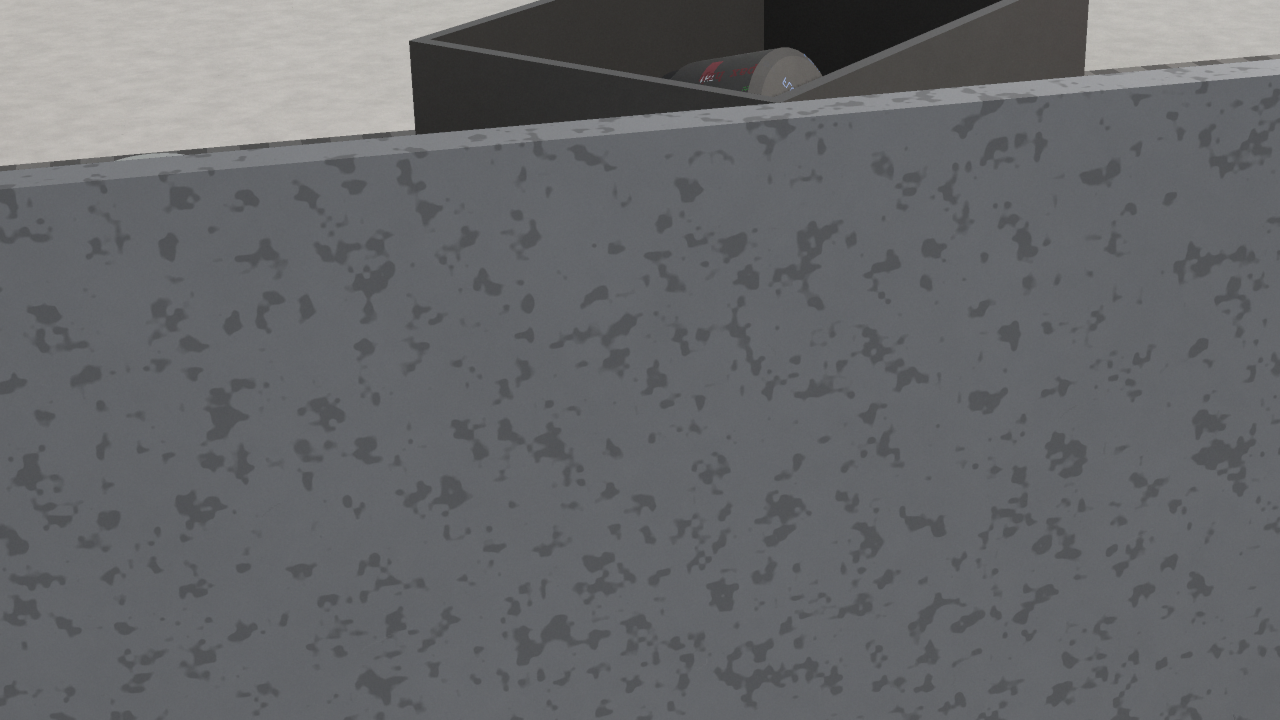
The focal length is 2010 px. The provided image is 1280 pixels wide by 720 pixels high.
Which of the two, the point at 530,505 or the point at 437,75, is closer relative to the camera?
the point at 530,505

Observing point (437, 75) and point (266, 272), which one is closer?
point (266, 272)

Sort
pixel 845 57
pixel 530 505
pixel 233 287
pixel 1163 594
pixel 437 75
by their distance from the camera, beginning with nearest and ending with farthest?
pixel 233 287 → pixel 530 505 → pixel 1163 594 → pixel 437 75 → pixel 845 57

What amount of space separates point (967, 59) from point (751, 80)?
0.444 feet

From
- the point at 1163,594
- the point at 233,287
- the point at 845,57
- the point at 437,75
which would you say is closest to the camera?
the point at 233,287

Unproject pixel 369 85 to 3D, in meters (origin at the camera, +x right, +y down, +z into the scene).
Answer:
(-0.574, -0.582, 4.262)

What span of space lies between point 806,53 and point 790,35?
0.018 m

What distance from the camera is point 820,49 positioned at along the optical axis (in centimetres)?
146.3

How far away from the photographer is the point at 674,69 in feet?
4.605

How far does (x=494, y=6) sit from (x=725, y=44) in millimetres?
3550

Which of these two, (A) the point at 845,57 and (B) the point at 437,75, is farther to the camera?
(A) the point at 845,57

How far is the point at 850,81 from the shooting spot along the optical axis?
3.615 feet

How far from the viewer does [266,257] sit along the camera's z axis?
663mm

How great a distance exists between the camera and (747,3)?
1.461 meters

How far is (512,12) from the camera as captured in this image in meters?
1.251

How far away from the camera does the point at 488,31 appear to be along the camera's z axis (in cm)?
123.4

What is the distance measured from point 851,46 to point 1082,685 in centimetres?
73.2

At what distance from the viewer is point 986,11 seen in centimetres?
122.4

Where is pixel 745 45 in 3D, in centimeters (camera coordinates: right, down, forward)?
(7.7, -23.0, 147.0)

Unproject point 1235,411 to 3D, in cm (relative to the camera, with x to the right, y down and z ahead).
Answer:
(22.9, 2.0, 77.4)

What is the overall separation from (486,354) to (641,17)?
70.6 centimetres

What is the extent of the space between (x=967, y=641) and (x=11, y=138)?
349.6 centimetres

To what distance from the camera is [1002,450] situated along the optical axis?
29.80 inches
